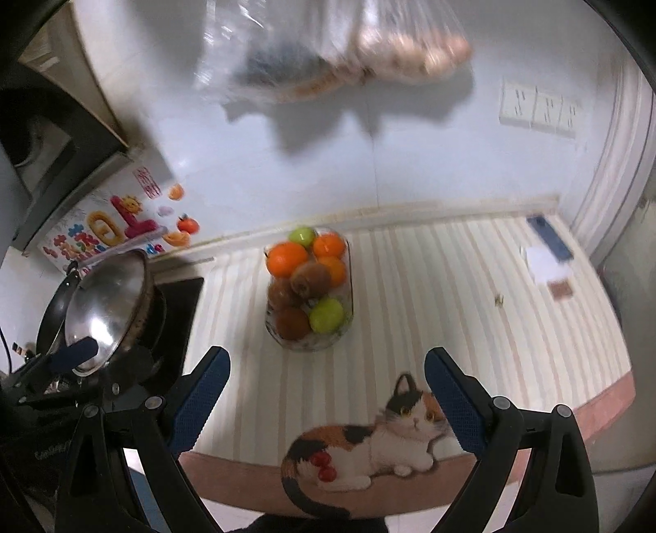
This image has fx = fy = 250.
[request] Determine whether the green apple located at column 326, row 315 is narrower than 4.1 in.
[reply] yes
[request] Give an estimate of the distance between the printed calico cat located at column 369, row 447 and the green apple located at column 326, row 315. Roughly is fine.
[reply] 9 in
